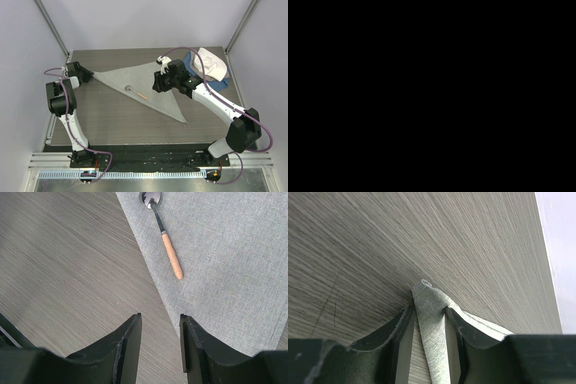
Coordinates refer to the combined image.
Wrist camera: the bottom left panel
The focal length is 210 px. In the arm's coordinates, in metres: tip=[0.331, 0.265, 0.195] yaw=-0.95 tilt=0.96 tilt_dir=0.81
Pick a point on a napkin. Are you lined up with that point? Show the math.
Napkin: at (232, 248)
Where the gripper would land, going straight down: (192, 313)
Error right in the picture ≈ 0.060 m
Error up in the picture ≈ 0.096 m
Picture right, in the arm's axes = (cos(yaw), sin(yaw)) = (cos(-0.95), sin(-0.95)) = (0.582, -0.813)
Picture up, in the arm's axes = (-sin(yaw), cos(yaw)) = (0.813, 0.582)
Move = error right × picture right + error up × picture up = 0.060 × (0.582, -0.813) + 0.096 × (0.813, 0.582) = (0.113, 0.007) m
New position = tip + move = (0.331, 0.265) + (0.113, 0.007) = (0.444, 0.272) m
Distance to move = √(0.113² + 0.007²) = 0.113 m
Lined up (within 0.02 m)? 0.113 ≥ 0.02, so no
